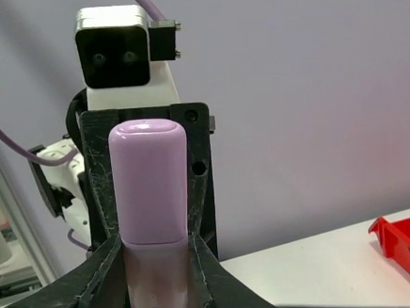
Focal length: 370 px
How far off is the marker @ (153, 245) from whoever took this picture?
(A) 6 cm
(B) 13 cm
(B) 13 cm
